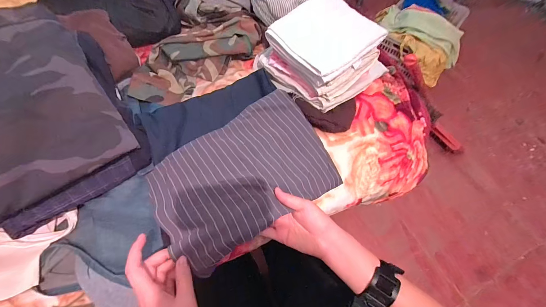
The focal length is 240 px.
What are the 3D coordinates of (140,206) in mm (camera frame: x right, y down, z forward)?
(-249, 99, 460)

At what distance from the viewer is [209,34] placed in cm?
65.5

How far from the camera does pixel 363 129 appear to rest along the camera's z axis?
0.541 metres

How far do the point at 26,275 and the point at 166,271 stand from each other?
25.1 cm

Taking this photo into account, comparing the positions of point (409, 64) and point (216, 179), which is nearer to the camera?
point (216, 179)

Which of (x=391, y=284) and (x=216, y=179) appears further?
(x=216, y=179)

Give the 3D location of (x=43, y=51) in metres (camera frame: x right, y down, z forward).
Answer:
(-0.391, -0.175, 0.418)

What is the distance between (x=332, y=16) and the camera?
508mm

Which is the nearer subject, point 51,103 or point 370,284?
point 370,284

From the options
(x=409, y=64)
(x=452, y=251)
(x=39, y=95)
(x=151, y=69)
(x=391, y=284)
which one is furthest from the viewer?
(x=452, y=251)

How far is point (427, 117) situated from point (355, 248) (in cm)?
46.4

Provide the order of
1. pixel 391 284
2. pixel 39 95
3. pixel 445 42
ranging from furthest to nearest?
1. pixel 445 42
2. pixel 39 95
3. pixel 391 284

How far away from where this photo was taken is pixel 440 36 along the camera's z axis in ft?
3.820

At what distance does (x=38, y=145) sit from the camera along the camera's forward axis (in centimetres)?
37.8

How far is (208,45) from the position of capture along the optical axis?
63.9cm

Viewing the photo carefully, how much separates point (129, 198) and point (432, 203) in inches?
46.95

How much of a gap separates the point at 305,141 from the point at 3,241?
54.5cm

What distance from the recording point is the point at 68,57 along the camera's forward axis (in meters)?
0.432

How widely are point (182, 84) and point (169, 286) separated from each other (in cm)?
48.8

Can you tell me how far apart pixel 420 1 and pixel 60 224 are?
179.0 centimetres

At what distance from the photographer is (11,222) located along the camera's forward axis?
0.392 meters

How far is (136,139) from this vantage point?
47.9 cm

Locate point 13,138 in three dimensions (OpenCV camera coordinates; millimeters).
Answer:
(-385, -23, 362)
